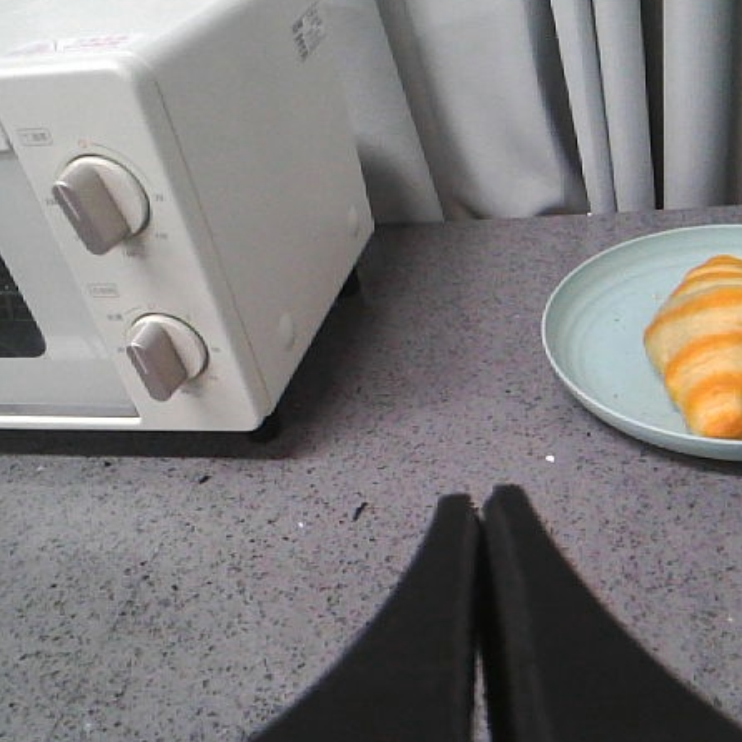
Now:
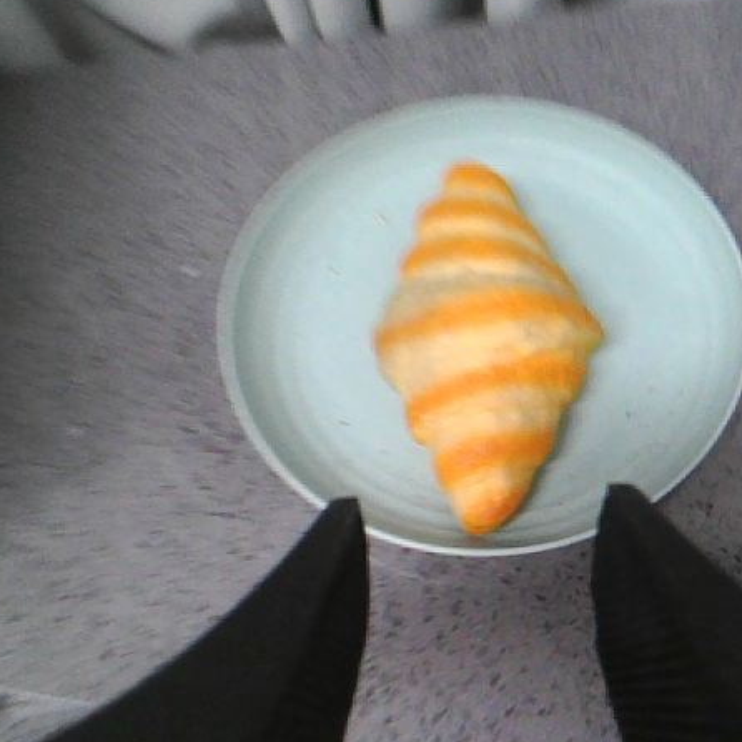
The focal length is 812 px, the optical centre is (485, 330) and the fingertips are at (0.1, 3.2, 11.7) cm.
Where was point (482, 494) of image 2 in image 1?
[719, 413]
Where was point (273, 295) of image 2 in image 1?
[572, 326]
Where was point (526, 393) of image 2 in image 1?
out of view
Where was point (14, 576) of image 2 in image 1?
[385, 447]
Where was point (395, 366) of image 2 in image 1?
[659, 342]
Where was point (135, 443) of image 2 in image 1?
[471, 394]
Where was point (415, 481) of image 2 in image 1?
[666, 426]
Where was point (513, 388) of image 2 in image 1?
out of view
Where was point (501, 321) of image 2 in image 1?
[741, 304]
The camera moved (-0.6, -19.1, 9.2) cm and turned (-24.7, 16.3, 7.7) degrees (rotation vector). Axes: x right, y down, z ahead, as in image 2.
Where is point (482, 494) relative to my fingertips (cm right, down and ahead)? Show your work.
In image 1: (719, 413)
Lens distortion: small
Without the rotation = (719, 413) rotated by (24.7, -16.3, -7.7) degrees = (470, 37)
Shift in y = 37 - 494 = -457 px
Pixels from centre = 37 - 330 = -293 px
Depth = (focal length · move down - pixels from centre · move ahead) / shift = (812 · (-19.1) - (-293) · 9.2) / (-457) = (-15509.2 - (-2695.6)) / (-457) = -12813.6 / (-457) = 28.0 cm
Right of the camera = (x - centre x) · depth / focal length = (482 - 485) · 28.0 / 812 = -0.1 cm
Down from the camera = (y - centre y) · depth / focal length = (494 - 330) · 28.0 / 812 = 5.7 cm
From the fingertips = (right, down, depth) - fingertips = (-0.1, 5.7, 28.0) - (0.1, 3.2, 11.7) = (-0.2, 2.5, 16.3) cm
Is that point where the fingertips would close? no
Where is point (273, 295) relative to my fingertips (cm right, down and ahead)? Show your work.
In image 1: (572, 326)
Lens distortion: small
Without the rotation = (572, 326) rotated by (24.7, -16.3, -7.7) degrees = (305, -49)
Shift in y = -49 - 295 = -344 px
Pixels from centre = -49 - 330 = -379 px
Depth = (focal length · move down - pixels from centre · move ahead) / shift = (812 · (-19.1) - (-379) · 9.2) / (-344) = (-15509.2 - (-3486.8)) / (-344) = -12022.4 / (-344) = 34.9 cm
Right of the camera = (x - centre x) · depth / focal length = (273 - 485) · 34.9 / 812 = -9.1 cm
Down from the camera = (y - centre y) · depth / focal length = (295 - 330) · 34.9 / 812 = -1.5 cm
From the fingertips = (right, down, depth) - fingertips = (-9.1, -1.5, 34.9) - (0.1, 3.2, 11.7) = (-9.2, -4.7, 23.2) cm
Is that point where the fingertips would close? no
